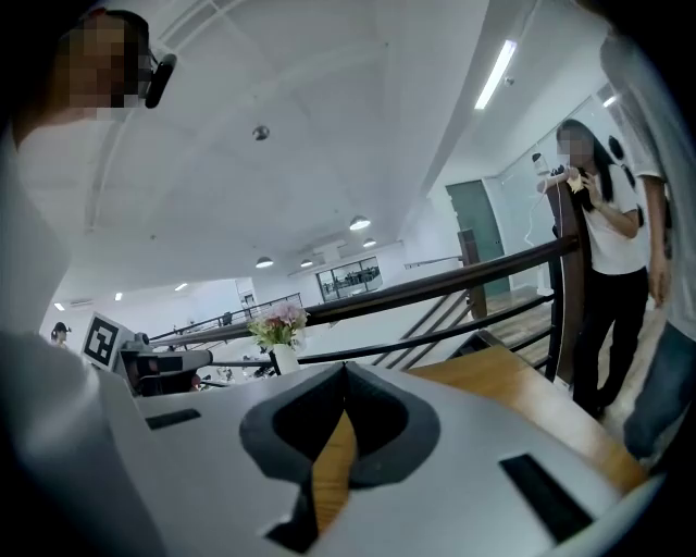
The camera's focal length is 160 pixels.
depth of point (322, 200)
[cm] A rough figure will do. 390 centimetres.
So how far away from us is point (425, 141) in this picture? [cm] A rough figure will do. 140 centimetres.
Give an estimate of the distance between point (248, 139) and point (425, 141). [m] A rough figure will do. 2.35 metres.
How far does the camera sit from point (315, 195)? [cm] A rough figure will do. 362 centimetres.
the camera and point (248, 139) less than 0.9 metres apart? No.
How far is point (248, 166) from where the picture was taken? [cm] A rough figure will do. 221 centimetres.
